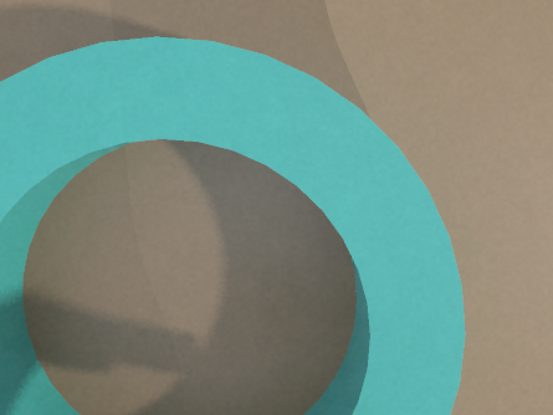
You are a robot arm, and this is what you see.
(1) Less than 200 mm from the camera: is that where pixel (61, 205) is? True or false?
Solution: true
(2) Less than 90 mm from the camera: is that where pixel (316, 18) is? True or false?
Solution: false
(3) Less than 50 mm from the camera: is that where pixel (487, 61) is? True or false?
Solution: false
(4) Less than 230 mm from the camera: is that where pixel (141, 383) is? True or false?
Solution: true
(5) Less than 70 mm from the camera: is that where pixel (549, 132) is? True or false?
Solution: false
